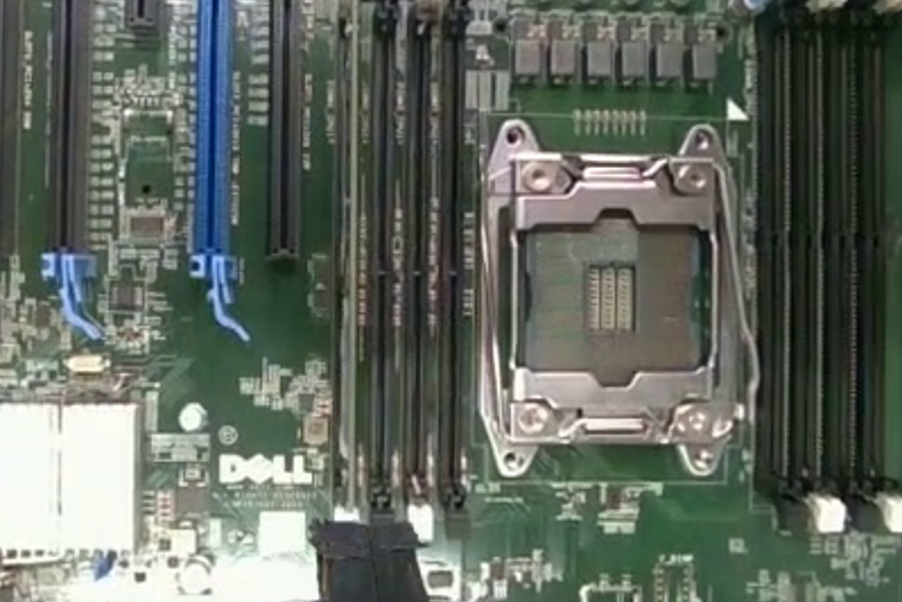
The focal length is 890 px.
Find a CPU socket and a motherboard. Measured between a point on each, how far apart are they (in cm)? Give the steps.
CPU socket: at (618, 340), depth: about 25.9 cm
Motherboard: at (412, 152), depth: about 26.0 cm
Difference in the image plane: about 8.1 cm
Depth difference = 26.0 - 25.9 = 0.1 cm
Total distance = sqrt(difference in the image plane^2 + depth difference^2) = sqrt(8.1^2 + 0.1^2) = 8.1 cm
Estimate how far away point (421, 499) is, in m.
0.255
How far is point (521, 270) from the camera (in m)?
0.258
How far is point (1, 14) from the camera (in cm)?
25.2
